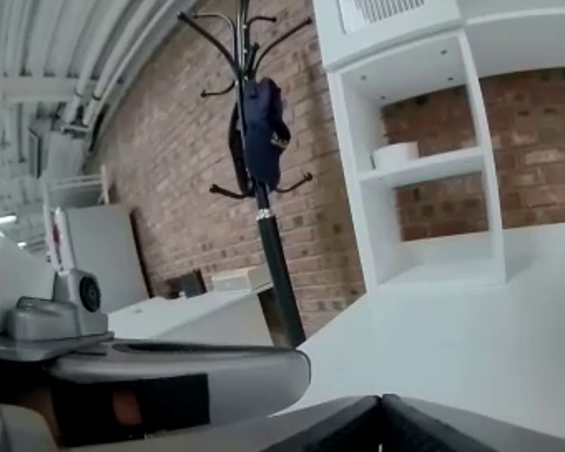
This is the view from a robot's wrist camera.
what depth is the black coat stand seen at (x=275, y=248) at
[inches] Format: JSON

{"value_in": 27.3}

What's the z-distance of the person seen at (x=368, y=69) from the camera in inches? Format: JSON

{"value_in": null}

